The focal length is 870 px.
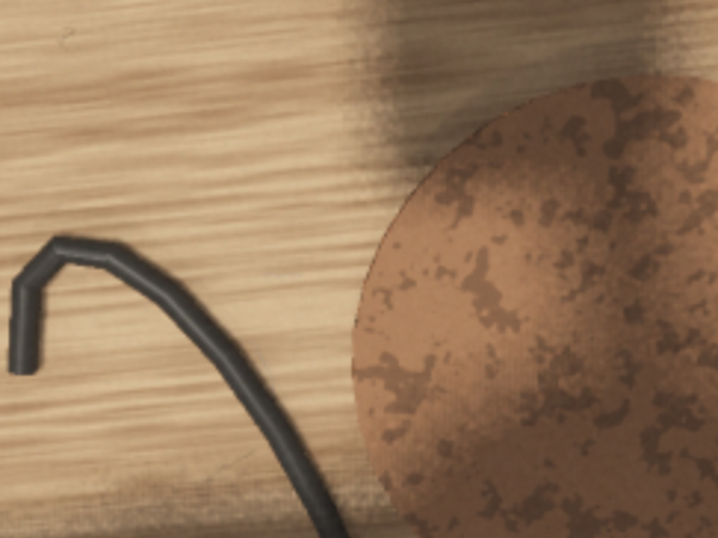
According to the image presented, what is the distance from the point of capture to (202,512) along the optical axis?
14.1 cm

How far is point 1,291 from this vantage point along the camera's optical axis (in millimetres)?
134

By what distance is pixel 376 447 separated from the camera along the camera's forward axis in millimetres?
136

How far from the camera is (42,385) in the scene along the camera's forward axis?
0.14 m

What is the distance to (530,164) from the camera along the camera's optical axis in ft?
0.43

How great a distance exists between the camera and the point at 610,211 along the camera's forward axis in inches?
5.18

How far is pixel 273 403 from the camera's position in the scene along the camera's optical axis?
0.14 meters

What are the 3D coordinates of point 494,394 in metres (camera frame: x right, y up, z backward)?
(0.021, -0.020, -0.135)

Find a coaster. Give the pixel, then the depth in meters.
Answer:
(633, 347), 0.135 meters

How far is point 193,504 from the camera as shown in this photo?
0.460 feet
